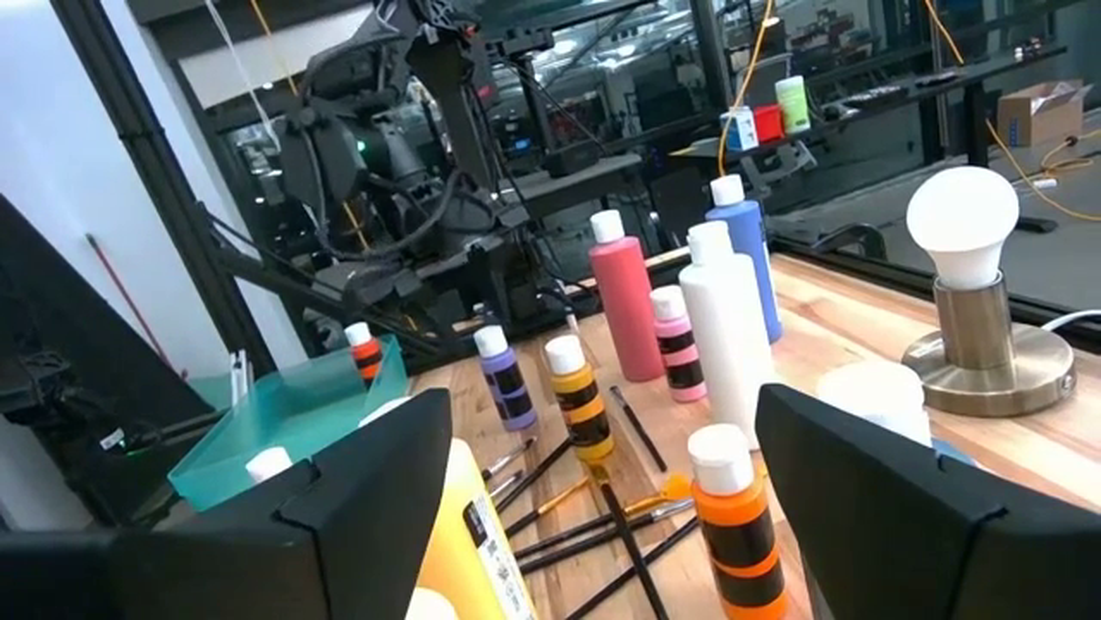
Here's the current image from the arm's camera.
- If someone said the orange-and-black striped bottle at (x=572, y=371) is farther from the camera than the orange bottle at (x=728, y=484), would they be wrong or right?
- Right.
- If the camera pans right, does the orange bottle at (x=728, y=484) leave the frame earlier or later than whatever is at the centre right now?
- Later.
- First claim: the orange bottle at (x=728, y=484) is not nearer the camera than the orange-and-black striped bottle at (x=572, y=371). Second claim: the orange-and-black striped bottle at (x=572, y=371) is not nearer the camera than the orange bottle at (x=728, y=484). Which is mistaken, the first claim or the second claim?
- The first claim.
